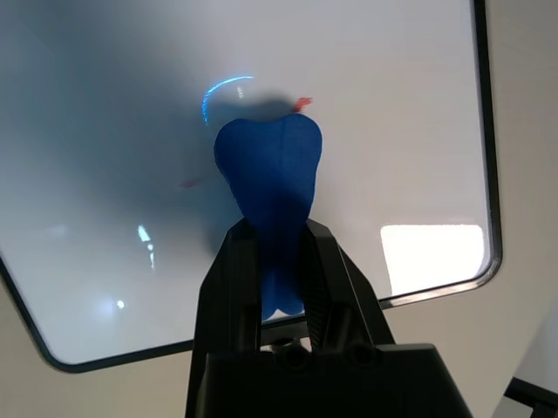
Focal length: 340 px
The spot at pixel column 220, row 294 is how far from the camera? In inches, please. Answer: 3.6 inches
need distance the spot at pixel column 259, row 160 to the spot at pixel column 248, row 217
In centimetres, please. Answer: 2.1 centimetres
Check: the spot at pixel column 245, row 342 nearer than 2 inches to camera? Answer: nope
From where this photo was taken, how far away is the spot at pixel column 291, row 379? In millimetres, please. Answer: 63 millimetres
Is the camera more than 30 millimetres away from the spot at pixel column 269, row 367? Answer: yep
